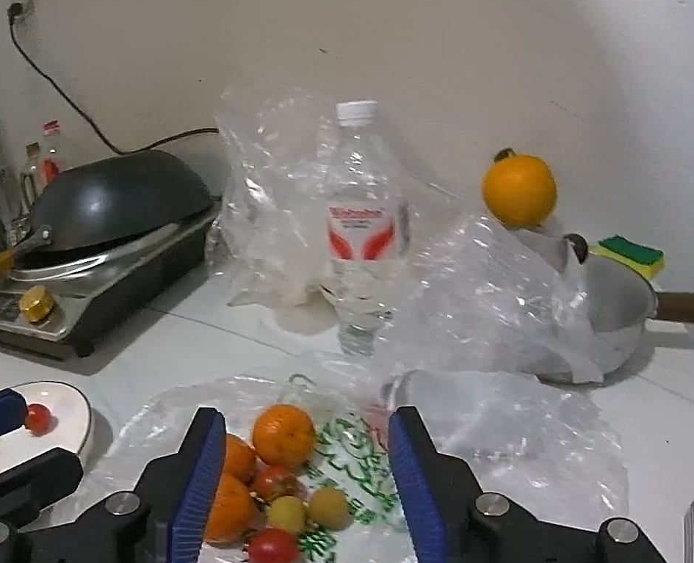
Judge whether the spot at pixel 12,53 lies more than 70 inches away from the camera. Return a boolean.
false
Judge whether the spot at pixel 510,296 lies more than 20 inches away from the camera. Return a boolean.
false
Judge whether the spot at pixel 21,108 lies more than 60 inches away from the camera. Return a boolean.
false
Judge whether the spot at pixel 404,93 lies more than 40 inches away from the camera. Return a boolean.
false
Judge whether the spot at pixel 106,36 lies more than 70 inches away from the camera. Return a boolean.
false
